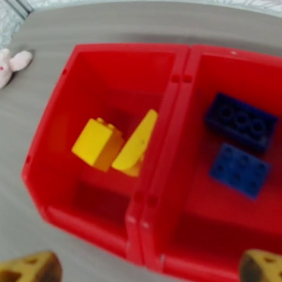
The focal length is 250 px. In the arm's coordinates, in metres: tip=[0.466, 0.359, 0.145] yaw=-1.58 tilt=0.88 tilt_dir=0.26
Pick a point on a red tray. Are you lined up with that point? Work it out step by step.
Red tray: pixel (125, 50)
Spot straight below the gripper: (197, 249)
Offset right in the picture ~ -0.043 m
Offset up in the picture ~ 0.164 m
Picture right, in the arm's axes = (cos(yaw), sin(yaw)) = (cos(-1.58), sin(-1.58)) = (-0.009, -1.000)
Picture up, in the arm's axes = (-sin(yaw), cos(yaw)) = (1.000, -0.009)
Move = offset right * picture right + offset up * picture up = -0.043 * (-0.009, -1.000) + 0.164 * (1.000, -0.009) = (0.164, 0.042) m
Goal = tip + move = (0.466, 0.359) + (0.164, 0.042) = (0.630, 0.401) m
Distance to move = sqrt(0.164**2 + 0.042**2) = 0.169 m
Lined up (within 0.02 m)? 0.169 >= 0.02, so no
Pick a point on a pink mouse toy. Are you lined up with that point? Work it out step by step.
Pink mouse toy: pixel (3, 71)
Spot straight below the gripper: (197, 249)
Offset right in the picture ~ -0.298 m
Offset up in the picture ~ 0.254 m
Picture right, in the arm's axes = (cos(yaw), sin(yaw)) = (cos(-1.58), sin(-1.58)) = (-0.009, -1.000)
Picture up, in the arm's axes = (-sin(yaw), cos(yaw)) = (1.000, -0.009)
Move = offset right * picture right + offset up * picture up = -0.298 * (-0.009, -1.000) + 0.254 * (1.000, -0.009) = (0.257, 0.296) m
Goal = tip + move = (0.466, 0.359) + (0.257, 0.296) = (0.723, 0.655) m
Distance to move = sqrt(0.257**2 + 0.296**2) = 0.392 m
Lined up (within 0.02 m)? 0.392 >= 0.02, so no
